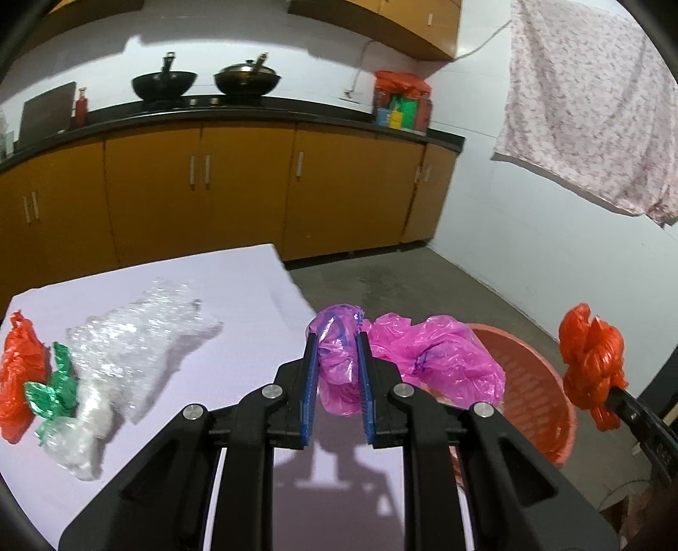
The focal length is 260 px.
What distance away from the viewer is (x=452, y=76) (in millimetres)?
1275

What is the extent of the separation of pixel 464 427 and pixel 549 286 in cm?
153.8

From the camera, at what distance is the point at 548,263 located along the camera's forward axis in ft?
3.570

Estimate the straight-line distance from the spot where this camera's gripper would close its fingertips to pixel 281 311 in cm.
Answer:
19.7

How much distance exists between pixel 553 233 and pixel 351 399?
4.929 ft

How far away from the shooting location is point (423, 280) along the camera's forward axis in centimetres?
140.5

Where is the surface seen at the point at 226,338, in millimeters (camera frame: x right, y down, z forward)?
(-123, 69, 261)

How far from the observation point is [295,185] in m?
1.026

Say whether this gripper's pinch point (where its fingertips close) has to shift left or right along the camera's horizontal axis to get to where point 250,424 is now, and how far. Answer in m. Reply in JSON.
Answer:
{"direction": "left", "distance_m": 0.023}

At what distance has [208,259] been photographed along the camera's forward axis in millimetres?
382

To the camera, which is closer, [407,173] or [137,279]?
[137,279]

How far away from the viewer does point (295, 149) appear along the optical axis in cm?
93.7

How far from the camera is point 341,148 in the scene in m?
1.032

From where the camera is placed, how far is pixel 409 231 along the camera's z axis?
1.571 metres

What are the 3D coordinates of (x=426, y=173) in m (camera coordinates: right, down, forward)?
(0.510, -0.590, 1.368)

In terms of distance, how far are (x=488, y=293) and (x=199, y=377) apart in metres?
1.593

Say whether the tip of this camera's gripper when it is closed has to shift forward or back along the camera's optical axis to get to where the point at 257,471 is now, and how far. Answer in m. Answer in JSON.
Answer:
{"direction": "back", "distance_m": 0.086}

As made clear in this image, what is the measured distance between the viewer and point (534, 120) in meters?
0.933

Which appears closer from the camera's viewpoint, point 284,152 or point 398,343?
point 398,343

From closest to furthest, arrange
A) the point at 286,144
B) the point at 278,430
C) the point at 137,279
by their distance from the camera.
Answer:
the point at 278,430 → the point at 137,279 → the point at 286,144

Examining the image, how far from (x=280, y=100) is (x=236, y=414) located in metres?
1.583

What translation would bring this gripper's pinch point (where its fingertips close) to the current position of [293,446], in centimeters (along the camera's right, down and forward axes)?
(-1.2, 1.2, -7.1)

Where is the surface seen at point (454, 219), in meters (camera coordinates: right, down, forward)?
(0.764, -0.369, 1.579)

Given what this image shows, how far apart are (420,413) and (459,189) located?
1724mm

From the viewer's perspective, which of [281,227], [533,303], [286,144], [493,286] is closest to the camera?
[286,144]

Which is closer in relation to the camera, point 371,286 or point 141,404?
point 141,404

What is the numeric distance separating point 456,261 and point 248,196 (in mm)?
1347
